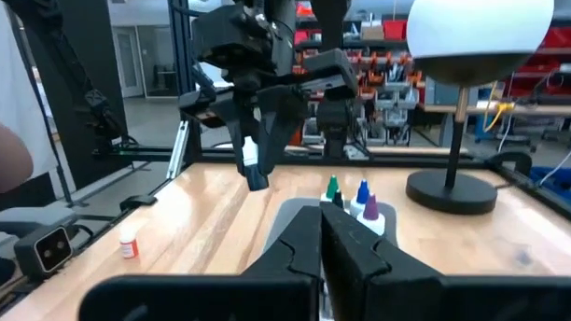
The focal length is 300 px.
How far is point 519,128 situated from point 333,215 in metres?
4.474

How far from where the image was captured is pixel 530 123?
3.577 meters

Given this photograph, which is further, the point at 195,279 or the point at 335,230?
the point at 335,230

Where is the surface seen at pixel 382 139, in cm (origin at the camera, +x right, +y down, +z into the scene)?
(73.5, -15.8, 227.5)

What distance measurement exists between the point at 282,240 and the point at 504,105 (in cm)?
248.2

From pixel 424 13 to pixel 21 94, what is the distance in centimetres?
265.1

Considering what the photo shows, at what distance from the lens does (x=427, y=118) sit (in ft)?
7.842

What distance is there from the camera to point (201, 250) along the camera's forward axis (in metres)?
0.420

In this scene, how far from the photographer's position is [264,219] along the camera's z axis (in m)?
0.500

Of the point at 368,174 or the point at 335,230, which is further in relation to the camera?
the point at 368,174

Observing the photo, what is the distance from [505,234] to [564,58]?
4289mm

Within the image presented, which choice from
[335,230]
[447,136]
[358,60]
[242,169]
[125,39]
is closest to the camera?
[335,230]

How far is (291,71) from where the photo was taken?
11.46 inches

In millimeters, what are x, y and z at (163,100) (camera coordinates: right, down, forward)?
(-2024, -1001, 5070)

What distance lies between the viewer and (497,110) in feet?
6.688

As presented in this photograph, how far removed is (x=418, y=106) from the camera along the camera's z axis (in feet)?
7.239

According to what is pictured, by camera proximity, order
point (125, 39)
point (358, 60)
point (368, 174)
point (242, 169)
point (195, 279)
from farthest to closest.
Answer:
point (125, 39) → point (358, 60) → point (368, 174) → point (242, 169) → point (195, 279)

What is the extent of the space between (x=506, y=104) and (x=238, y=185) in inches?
85.19

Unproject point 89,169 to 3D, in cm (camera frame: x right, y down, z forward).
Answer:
(-173.9, 7.9, 269.5)

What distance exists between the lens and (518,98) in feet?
7.465

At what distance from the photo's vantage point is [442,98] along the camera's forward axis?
217.0cm

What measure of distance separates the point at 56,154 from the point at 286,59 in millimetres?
2765

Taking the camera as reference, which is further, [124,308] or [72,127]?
[72,127]
